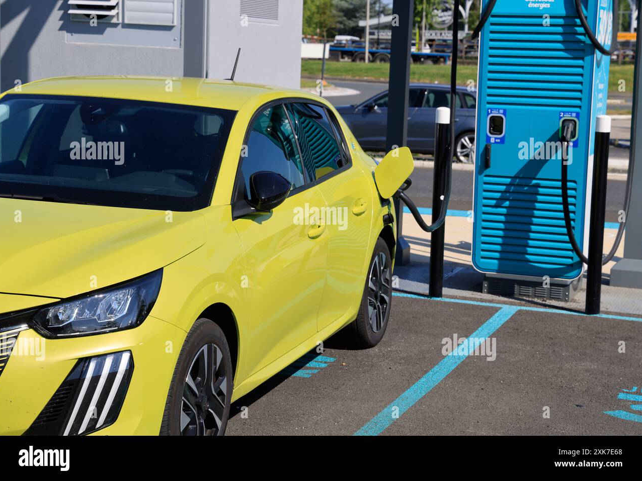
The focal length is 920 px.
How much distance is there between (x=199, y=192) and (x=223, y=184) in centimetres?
12

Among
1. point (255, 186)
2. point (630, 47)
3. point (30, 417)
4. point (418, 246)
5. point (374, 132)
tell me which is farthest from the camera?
point (630, 47)

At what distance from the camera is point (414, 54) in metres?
64.5

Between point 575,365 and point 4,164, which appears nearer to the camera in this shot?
point 4,164

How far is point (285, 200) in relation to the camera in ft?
15.6

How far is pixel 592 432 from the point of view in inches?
193

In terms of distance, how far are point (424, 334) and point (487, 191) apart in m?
1.78

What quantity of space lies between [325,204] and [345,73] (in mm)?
50308

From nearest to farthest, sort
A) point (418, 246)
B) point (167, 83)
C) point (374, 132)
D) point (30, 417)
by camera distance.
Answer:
point (30, 417), point (167, 83), point (418, 246), point (374, 132)

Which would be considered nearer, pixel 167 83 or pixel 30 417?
pixel 30 417

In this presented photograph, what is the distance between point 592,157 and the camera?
7.81 m

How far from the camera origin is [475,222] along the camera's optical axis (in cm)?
806

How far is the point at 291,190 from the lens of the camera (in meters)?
4.89

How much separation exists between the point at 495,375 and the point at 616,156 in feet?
52.3

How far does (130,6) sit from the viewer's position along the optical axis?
1080 cm

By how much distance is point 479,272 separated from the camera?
857cm

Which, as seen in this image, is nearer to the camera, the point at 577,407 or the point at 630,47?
the point at 577,407

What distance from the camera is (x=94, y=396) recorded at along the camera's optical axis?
3.30m

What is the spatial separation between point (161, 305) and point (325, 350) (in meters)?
2.86

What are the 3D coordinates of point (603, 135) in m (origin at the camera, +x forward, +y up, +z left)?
(7.04, 0.80, -2.16)

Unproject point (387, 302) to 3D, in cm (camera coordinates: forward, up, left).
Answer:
(652, -44, -47)

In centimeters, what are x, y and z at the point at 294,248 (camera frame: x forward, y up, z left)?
(470, -4, 13)

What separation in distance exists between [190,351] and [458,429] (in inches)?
70.2
